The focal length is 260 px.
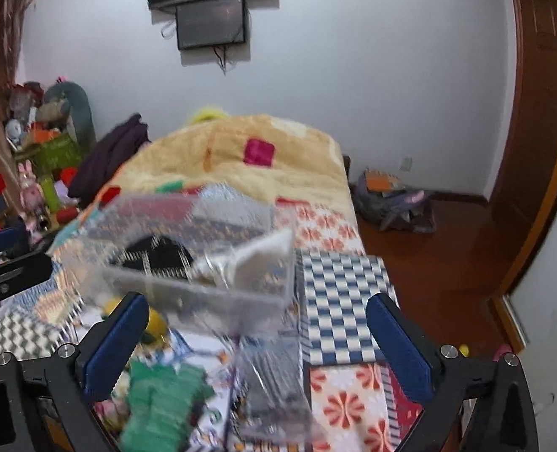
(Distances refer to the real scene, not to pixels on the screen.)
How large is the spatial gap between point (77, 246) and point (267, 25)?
1.45 metres

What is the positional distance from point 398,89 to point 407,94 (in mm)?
63

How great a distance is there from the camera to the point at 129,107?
54.17 inches

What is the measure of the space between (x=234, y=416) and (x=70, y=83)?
6.723 ft

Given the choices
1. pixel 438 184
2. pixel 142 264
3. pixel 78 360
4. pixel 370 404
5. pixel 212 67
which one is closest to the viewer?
pixel 78 360

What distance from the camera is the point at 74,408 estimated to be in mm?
35

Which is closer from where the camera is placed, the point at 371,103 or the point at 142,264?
the point at 142,264

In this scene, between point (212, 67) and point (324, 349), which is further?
point (212, 67)

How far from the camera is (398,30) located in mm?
1077

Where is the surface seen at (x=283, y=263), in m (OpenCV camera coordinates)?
(0.005, 0.036, 0.250)

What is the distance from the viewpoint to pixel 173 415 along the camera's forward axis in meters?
0.15

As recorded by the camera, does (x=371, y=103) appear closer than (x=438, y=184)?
Yes

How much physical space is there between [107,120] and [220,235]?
1.68m

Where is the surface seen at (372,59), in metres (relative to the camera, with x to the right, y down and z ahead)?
(0.561, -0.949, 1.207)

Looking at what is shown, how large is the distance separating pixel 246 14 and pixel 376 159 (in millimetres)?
1188

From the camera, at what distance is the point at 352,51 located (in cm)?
119.1

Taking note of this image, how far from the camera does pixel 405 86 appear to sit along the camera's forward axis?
1.28 meters

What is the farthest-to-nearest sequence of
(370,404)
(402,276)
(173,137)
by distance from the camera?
(402,276)
(173,137)
(370,404)

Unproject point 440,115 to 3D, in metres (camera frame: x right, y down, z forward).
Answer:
(1.077, -0.712, 1.357)

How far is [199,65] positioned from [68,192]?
102.4cm

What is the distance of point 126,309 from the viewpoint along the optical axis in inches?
3.28

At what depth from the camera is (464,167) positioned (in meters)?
1.55

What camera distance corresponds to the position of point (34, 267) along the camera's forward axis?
0.10 metres
